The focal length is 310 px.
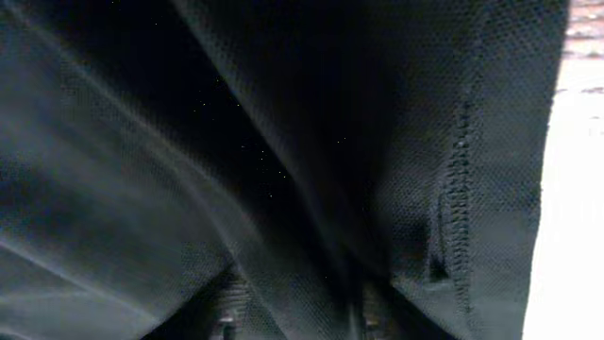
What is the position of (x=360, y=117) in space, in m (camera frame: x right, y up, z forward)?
(0.013, 0.011, 0.067)

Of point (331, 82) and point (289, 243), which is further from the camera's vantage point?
point (289, 243)

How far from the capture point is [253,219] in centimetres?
8.4

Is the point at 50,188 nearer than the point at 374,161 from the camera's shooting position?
No

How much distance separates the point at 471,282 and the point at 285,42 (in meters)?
0.08

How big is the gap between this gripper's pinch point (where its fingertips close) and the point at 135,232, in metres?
0.06

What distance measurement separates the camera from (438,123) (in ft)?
0.20

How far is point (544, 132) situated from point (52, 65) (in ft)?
0.37

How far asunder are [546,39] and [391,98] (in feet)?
0.09

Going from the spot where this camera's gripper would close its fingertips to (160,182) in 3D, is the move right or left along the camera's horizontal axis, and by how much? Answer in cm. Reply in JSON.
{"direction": "left", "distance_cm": 4.0}

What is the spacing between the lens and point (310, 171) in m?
0.08

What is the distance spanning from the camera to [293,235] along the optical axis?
86mm

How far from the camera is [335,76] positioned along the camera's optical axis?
0.06 m

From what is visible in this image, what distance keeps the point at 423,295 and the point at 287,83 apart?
0.240 ft

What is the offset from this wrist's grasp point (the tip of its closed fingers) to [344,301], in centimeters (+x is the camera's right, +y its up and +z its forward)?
(1.5, -0.7, 0.2)

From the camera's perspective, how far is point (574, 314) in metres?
0.09

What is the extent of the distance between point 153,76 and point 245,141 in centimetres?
2.6

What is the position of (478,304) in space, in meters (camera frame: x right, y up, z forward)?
(0.053, -0.040, 0.090)

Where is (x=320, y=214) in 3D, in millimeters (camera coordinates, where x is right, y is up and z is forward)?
(6, -12, 82)

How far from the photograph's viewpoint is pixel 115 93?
0.07 meters

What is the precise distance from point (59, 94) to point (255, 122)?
0.05 metres

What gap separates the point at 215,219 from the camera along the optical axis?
9.0cm

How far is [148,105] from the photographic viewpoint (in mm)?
74

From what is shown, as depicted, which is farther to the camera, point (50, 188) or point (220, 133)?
point (50, 188)
